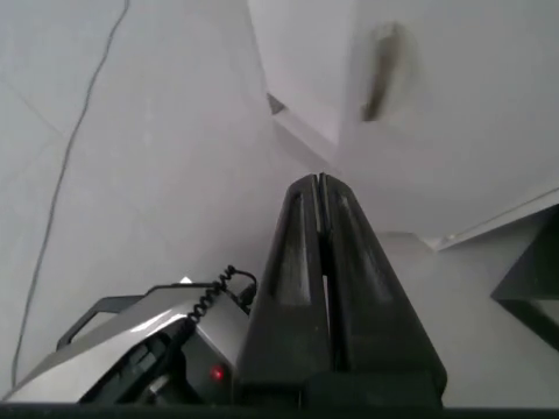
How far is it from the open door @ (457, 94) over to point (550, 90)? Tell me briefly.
The distance from the open door @ (457, 94) to point (550, 90) is 9.9 cm.
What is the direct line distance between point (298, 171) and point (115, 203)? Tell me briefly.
A straight line from point (298, 171) to point (115, 203) would be 55.2 cm long.
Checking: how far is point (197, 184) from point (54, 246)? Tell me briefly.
A straight line from point (197, 184) to point (54, 246) would be 46.0 cm long.
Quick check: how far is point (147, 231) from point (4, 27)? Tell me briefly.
The direct distance between point (147, 231) and point (4, 27) works out to 90.3 cm.
